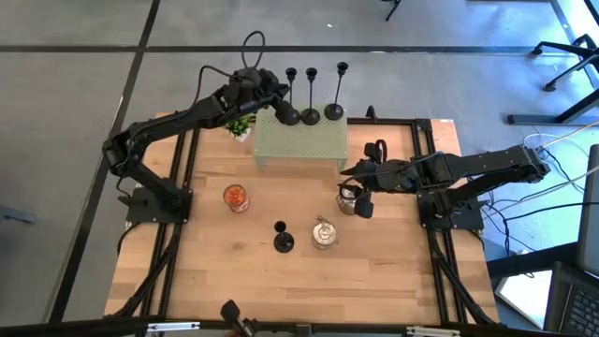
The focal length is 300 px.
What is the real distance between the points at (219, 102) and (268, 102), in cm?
14.0
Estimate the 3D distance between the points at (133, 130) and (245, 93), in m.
0.267
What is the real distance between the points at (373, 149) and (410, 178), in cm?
15.2
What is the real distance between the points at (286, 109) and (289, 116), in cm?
2.7
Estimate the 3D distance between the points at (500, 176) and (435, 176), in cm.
25.6
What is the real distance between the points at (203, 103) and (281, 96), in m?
0.215
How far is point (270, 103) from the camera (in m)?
0.838
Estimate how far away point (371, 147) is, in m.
0.754
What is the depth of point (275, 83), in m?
0.784
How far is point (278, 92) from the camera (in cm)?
84.1
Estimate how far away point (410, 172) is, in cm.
61.5
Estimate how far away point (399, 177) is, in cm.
61.2
